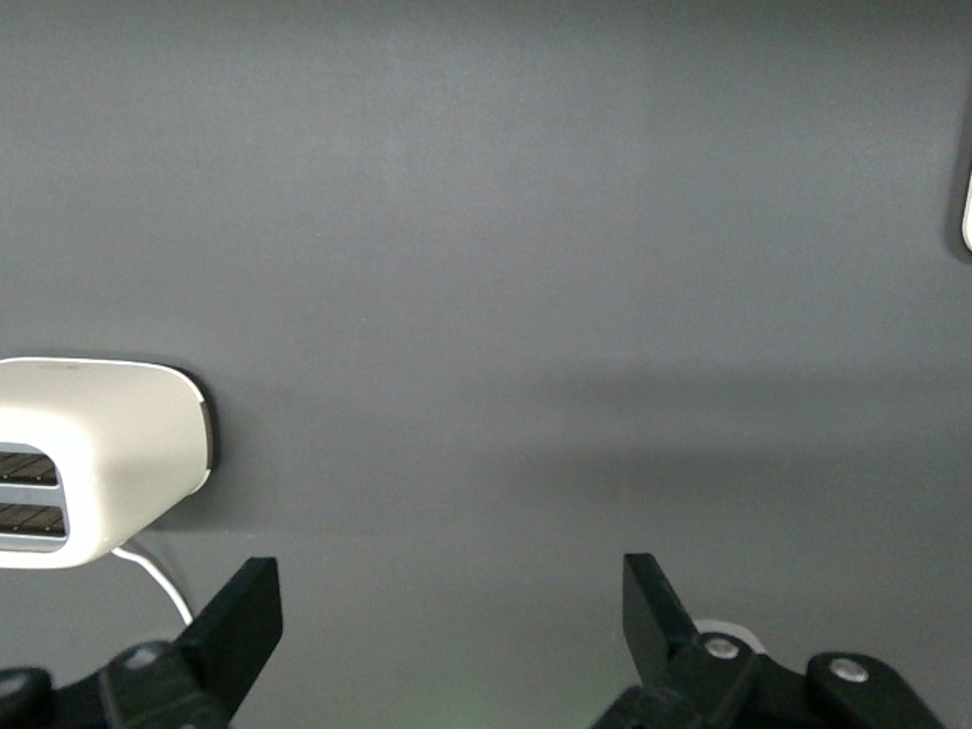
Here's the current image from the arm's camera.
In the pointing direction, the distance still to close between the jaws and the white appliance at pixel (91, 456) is 0.257 meters.
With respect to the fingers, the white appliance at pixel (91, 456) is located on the left.
